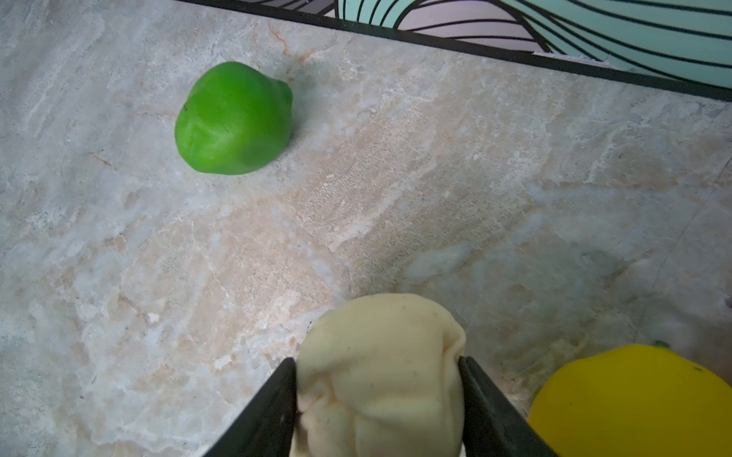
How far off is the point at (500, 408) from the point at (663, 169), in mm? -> 159 millimeters
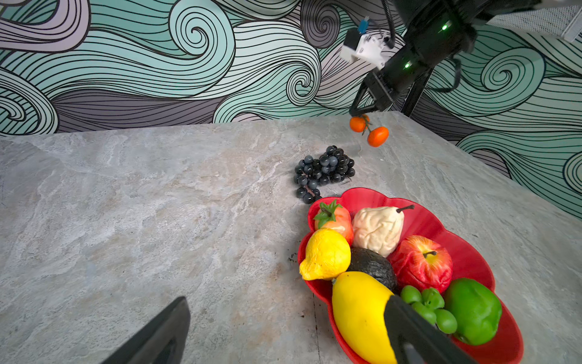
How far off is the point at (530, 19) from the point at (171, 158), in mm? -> 852 millimeters
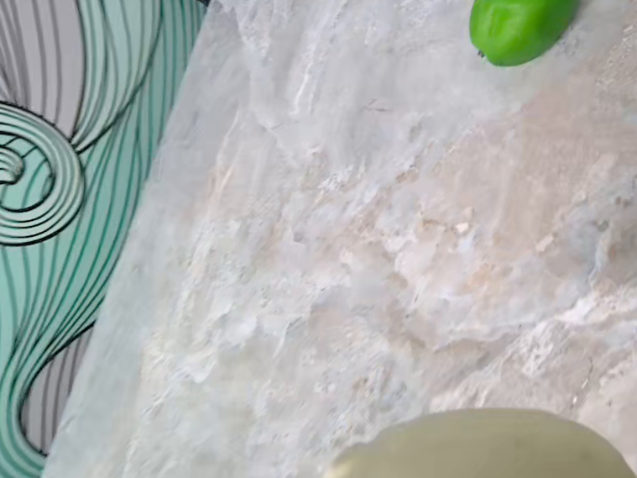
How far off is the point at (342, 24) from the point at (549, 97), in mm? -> 214 millimeters
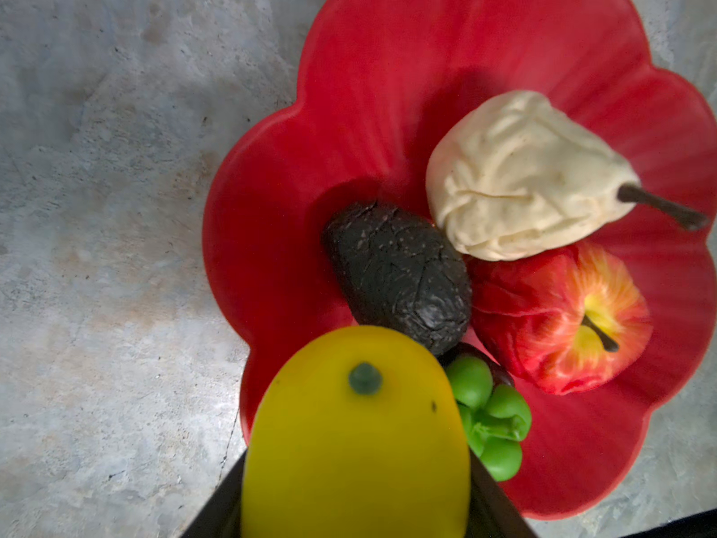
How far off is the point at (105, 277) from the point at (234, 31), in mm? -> 134 millimeters
